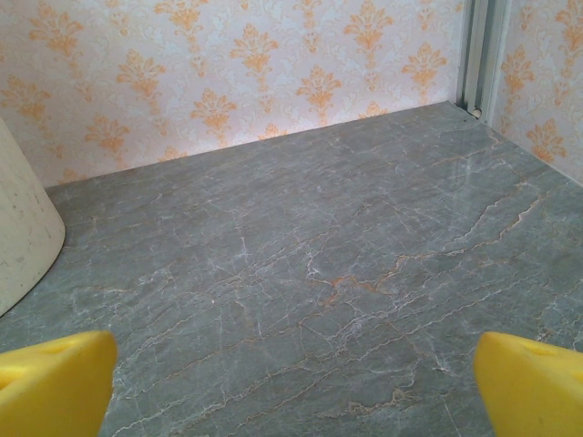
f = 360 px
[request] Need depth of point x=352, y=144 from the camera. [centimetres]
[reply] 40.3 centimetres
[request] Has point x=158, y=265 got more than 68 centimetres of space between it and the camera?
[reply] No
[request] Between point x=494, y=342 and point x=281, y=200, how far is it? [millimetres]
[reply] 259 millimetres
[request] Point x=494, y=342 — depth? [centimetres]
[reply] 8.6 centimetres
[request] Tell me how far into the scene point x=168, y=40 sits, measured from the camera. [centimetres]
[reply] 41.6 centimetres
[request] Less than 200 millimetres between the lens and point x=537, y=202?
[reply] No
